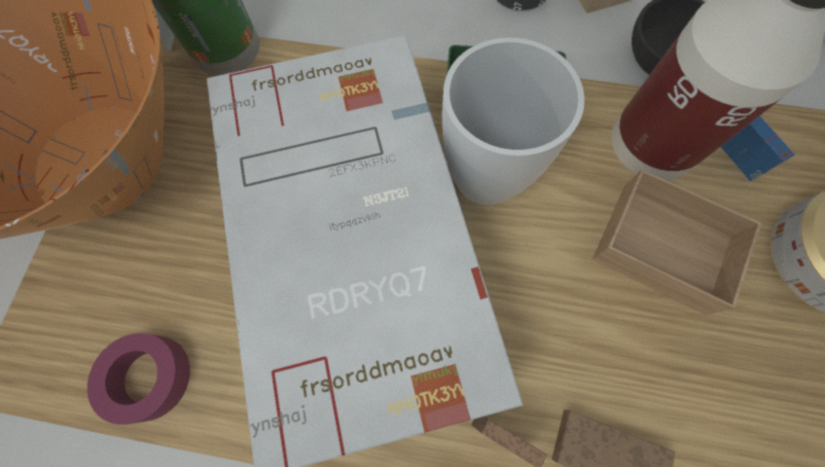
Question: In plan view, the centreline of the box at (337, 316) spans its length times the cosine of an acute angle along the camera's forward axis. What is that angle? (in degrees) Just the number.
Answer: 12

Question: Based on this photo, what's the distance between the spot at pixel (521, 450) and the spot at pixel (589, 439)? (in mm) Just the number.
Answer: 62

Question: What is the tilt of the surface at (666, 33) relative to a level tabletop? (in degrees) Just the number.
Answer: 0

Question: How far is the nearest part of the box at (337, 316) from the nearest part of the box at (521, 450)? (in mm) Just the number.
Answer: 5

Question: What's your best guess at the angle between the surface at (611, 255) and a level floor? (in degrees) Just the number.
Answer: 89

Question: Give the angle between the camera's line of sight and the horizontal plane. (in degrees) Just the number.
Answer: 71

